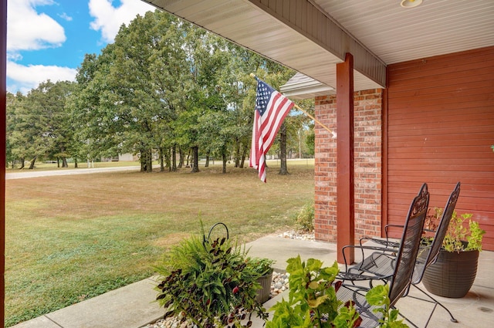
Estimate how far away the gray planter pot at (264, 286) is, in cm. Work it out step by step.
Opposite edges: (271, 269), (261, 303)
Real size ≈ 30.0 cm
Apparent size = √((271 − 261)² + (303 − 269)²) = 35 px
Focal length ≈ 320 px
Depth = focal length × real size / apparent size = 320 × 30.0 / 35 = 274.3 cm
